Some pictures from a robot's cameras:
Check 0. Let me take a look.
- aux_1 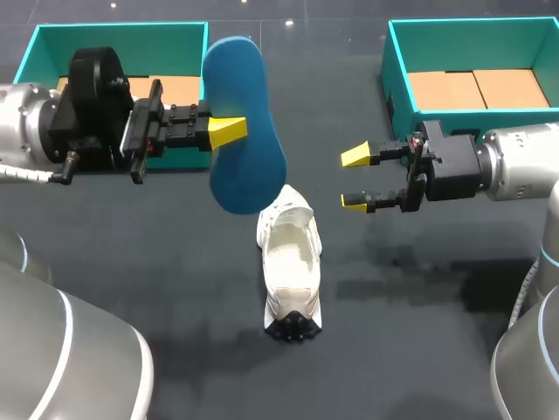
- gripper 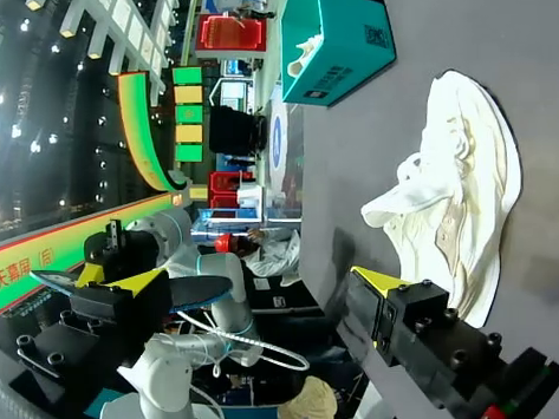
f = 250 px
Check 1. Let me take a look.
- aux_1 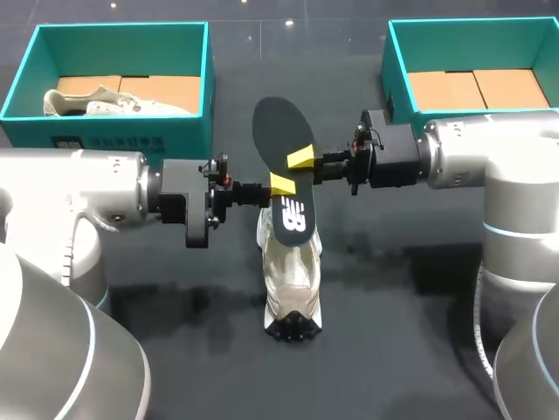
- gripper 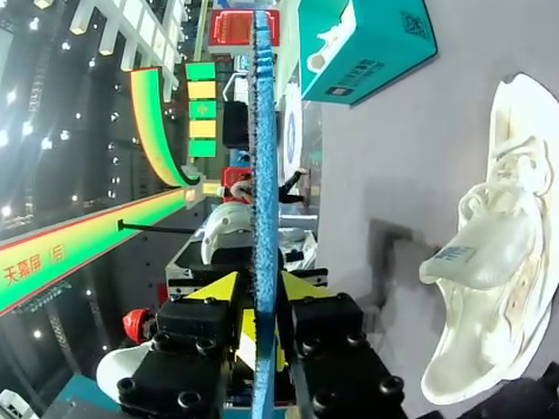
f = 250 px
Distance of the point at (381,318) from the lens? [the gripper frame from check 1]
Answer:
447mm
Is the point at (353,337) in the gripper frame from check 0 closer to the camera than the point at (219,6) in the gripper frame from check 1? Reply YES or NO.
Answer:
YES
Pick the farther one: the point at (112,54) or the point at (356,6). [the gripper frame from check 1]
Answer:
the point at (112,54)
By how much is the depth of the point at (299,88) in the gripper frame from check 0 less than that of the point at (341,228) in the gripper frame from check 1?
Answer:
171mm
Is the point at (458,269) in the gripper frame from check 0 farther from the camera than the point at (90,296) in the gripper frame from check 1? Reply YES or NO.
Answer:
NO
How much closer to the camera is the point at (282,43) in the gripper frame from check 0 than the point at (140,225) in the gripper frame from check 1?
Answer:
6474mm
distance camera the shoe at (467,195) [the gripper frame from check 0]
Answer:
176mm
